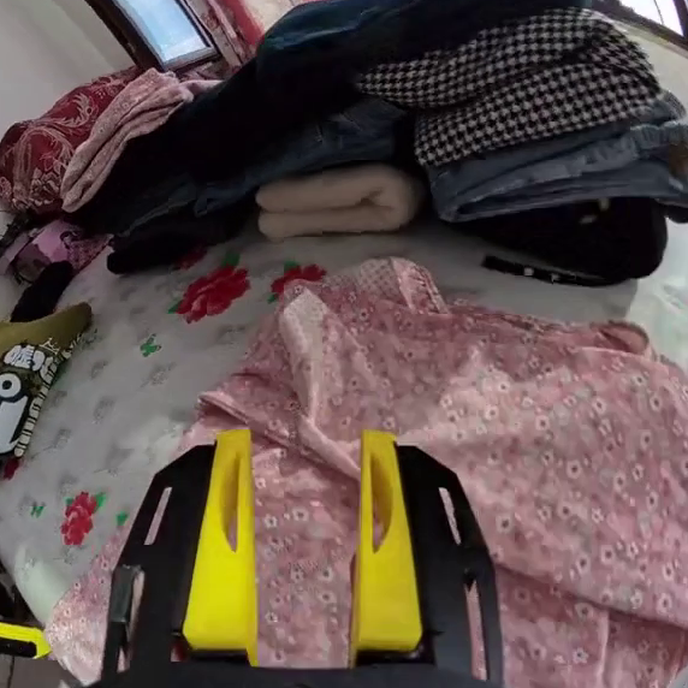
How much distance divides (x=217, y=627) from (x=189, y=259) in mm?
695

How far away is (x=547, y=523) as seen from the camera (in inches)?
7.29

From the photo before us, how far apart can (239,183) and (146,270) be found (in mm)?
368

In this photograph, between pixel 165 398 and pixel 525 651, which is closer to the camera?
pixel 525 651

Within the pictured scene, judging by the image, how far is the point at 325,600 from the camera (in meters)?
0.190

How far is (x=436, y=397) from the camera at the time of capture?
278 mm

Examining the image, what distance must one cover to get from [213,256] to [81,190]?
0.293 meters

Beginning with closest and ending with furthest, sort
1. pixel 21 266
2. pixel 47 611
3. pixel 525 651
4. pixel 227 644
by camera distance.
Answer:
1. pixel 227 644
2. pixel 525 651
3. pixel 47 611
4. pixel 21 266

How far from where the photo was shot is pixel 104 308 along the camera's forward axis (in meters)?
0.644

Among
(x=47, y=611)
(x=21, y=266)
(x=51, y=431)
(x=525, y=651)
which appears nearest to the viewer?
(x=525, y=651)

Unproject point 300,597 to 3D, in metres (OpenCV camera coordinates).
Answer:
(-0.027, 0.180, 0.194)

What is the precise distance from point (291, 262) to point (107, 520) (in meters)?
0.431

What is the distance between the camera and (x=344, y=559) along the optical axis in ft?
0.676

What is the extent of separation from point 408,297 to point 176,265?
51.2 centimetres

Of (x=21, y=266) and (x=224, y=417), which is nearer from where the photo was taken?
(x=224, y=417)

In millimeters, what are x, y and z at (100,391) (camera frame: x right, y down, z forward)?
(-389, 56, 448)

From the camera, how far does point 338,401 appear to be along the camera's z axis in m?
0.298

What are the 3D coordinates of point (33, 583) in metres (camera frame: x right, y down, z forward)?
(-0.414, 0.292, 0.237)

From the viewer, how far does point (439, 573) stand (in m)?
0.062

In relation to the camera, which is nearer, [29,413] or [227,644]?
[227,644]

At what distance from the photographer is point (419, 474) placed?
0.302 ft

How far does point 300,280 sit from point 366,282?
100 millimetres

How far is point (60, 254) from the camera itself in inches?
34.48
